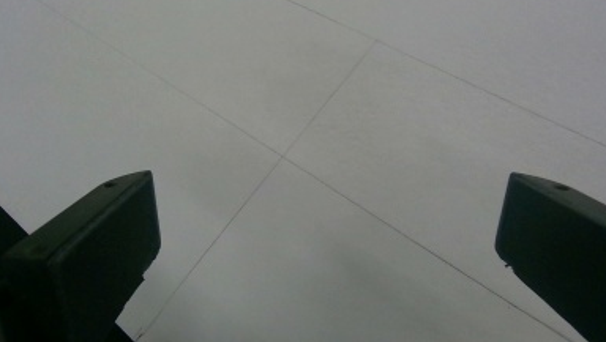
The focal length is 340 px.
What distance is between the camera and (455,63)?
19.4 centimetres

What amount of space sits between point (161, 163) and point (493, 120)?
0.583 ft

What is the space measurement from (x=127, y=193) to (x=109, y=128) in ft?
0.465

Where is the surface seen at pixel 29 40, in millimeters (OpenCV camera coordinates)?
(-190, -91, 229)

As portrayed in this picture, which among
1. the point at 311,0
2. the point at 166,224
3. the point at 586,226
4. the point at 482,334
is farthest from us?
the point at 311,0

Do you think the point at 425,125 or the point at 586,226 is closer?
the point at 586,226

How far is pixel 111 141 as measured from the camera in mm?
194

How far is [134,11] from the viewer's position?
0.231m

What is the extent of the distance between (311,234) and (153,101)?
123mm

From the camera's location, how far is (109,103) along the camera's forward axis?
0.204 meters

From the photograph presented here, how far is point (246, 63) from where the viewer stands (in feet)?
0.677

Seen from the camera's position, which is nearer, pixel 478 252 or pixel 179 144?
pixel 478 252

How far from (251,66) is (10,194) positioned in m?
0.154

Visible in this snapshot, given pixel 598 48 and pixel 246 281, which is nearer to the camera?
pixel 246 281

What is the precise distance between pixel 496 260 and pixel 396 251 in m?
0.043

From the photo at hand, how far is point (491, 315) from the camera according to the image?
0.479 ft

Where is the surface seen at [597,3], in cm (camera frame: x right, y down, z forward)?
(17.2, -9.8, 20.2)

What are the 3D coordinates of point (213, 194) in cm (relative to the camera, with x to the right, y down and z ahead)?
(-4.6, 1.2, 17.7)

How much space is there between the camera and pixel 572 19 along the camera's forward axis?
0.655 feet

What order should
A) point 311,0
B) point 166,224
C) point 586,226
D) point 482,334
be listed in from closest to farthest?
point 586,226, point 482,334, point 166,224, point 311,0

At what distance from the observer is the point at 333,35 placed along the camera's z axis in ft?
0.687

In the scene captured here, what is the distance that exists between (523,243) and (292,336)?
0.338ft

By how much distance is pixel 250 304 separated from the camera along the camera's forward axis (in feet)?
0.510
